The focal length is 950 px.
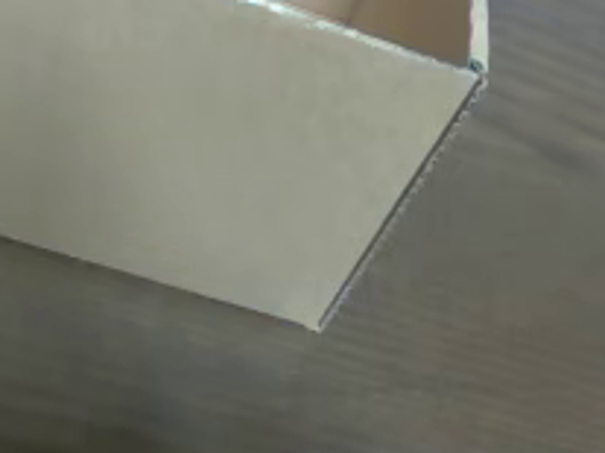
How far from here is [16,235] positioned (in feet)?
0.795

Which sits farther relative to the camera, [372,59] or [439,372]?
[439,372]

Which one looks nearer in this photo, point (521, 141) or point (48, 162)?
point (48, 162)

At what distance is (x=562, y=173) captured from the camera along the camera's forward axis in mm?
330

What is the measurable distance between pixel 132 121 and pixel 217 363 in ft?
0.238

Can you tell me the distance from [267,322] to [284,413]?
26 millimetres

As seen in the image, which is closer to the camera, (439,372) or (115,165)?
(115,165)

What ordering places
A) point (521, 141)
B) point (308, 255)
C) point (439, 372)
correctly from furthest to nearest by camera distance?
point (521, 141) > point (439, 372) > point (308, 255)

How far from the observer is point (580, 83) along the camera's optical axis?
14.37 inches

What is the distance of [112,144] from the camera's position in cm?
20.9

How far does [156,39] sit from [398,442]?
12.4 cm

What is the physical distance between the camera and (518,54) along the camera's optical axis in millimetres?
364

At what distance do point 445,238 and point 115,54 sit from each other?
0.140 m

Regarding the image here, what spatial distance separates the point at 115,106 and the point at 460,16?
0.076 meters

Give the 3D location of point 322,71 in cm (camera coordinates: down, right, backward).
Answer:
(-3.0, 0.4, -18.4)

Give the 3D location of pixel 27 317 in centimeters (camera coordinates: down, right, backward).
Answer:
(2.2, -6.8, -23.5)

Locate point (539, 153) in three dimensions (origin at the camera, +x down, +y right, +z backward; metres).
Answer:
(-0.026, 0.083, -0.332)

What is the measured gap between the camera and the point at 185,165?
211 mm

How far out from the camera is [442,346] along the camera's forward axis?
27.0 centimetres

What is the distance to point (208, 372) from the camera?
0.794ft

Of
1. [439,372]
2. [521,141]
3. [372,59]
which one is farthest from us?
[521,141]

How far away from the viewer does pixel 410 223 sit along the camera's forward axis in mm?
294
